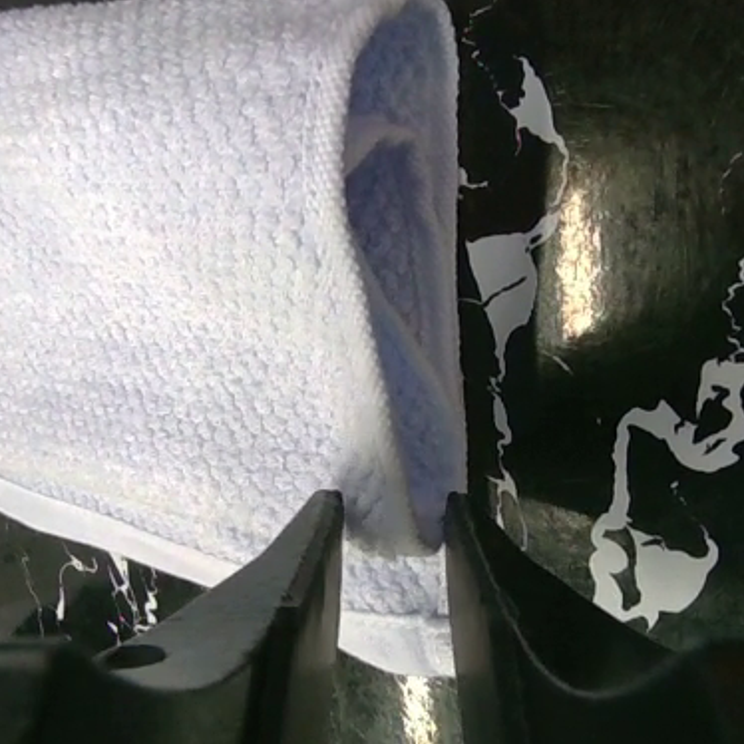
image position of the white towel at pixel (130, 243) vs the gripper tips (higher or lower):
higher
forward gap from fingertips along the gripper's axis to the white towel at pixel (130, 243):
4 cm
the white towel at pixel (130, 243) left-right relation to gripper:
left
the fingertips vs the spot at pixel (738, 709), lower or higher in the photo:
higher
